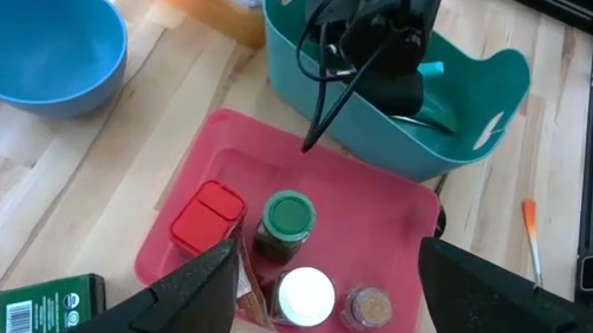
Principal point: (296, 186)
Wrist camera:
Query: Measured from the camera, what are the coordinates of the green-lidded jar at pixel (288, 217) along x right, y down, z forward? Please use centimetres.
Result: [-0.6, 2.6, 31.5]
